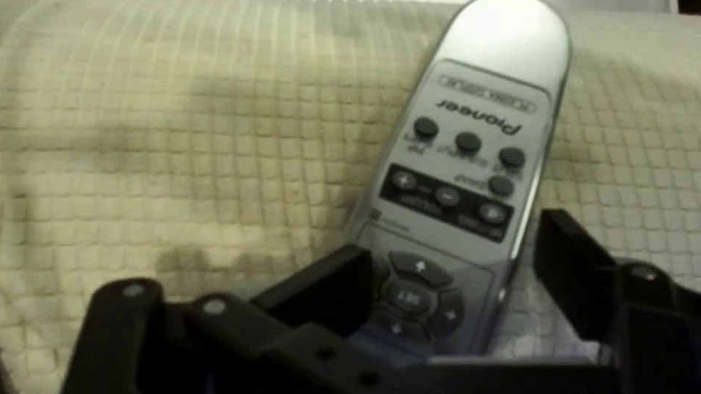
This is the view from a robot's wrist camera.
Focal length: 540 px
Where along the depth axis is the grey remote near (x=453, y=211), counting from the camera (mm)?
150 millimeters
How far is point (x=213, y=25) from me, looking through this camera (mm)?
193 millimeters
Next, the distance between point (x=213, y=25) and the grey remote near (x=453, y=211). (Unit: mm)
111 millimeters
What is the distance between the camera and point (x=397, y=139) (mm)?
157 millimeters
What's the depth to point (x=421, y=257) (mm)?
147 millimeters
Give me the range from the camera to point (x=41, y=264). (Unit: mm)
146 millimeters
